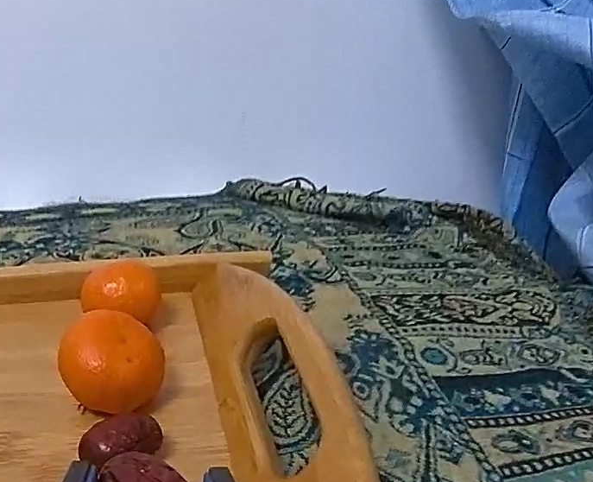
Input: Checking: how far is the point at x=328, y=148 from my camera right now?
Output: Depth: 0.683m.
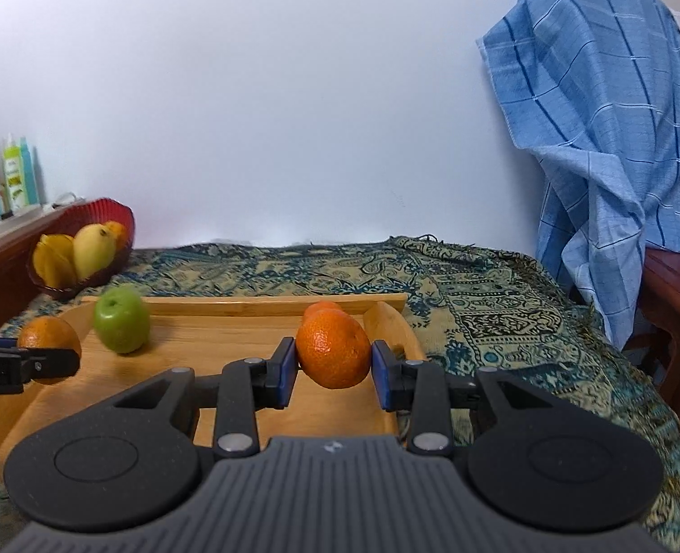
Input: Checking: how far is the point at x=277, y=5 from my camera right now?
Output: Depth: 0.458m.
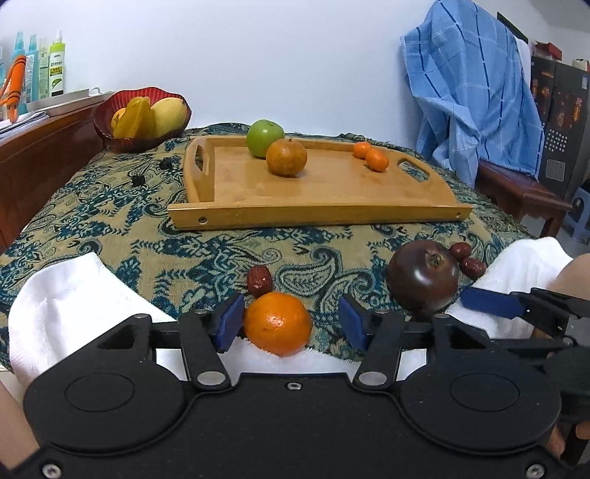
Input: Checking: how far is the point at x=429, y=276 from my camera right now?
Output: Depth: 0.196m.
